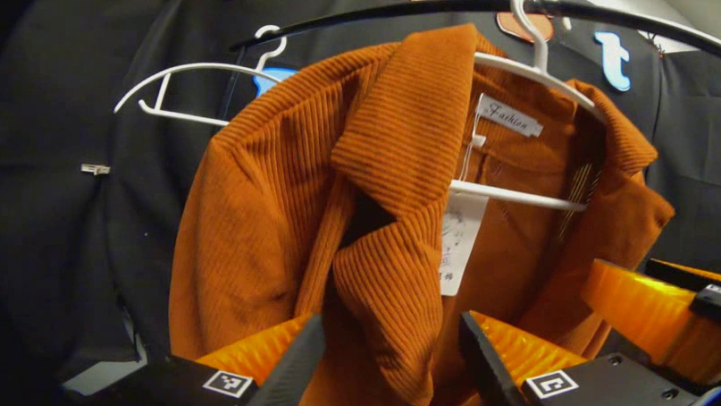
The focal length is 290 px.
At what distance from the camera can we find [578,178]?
175 millimetres

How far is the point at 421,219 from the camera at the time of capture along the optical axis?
131 mm

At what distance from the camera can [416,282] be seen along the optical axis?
0.131 metres

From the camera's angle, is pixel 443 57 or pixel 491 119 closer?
pixel 443 57

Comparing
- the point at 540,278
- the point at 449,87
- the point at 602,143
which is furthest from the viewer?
the point at 540,278

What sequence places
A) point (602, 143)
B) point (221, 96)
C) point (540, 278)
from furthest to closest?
point (221, 96) > point (540, 278) > point (602, 143)

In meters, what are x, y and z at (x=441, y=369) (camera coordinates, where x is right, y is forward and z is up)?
(0.068, 0.213, -0.176)

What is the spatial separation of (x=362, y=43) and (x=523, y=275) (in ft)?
2.326

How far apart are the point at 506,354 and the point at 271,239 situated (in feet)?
0.429

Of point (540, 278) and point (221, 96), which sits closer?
point (540, 278)

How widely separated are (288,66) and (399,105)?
2.178 feet

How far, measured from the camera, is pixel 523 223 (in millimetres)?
194

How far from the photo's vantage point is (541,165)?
183mm

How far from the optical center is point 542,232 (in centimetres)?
19.1

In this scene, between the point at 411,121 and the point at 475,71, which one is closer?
the point at 411,121

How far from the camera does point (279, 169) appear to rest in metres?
0.149

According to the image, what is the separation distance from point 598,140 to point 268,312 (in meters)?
0.271

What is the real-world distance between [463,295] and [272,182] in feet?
0.578

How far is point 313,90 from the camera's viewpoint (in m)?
0.145

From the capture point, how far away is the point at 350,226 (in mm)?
149

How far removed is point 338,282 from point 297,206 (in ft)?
0.169

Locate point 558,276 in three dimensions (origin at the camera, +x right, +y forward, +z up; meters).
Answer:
(0.151, 0.176, -0.069)

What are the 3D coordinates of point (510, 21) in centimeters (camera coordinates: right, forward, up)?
(42.9, 59.2, 60.6)
